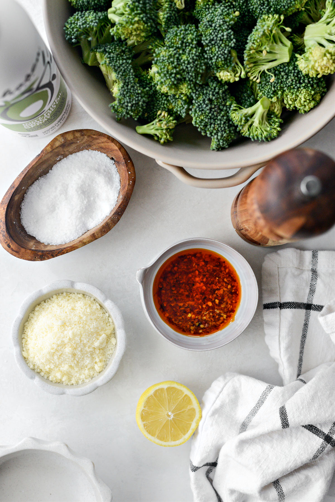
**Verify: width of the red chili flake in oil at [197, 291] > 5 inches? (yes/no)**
No

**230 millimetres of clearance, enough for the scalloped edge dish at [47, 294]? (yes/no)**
Yes

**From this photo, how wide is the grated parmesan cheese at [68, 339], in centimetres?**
8.3 centimetres

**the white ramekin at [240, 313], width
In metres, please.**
0.101 metres

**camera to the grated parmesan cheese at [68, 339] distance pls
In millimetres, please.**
444 millimetres

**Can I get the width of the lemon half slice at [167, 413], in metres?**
0.058 metres

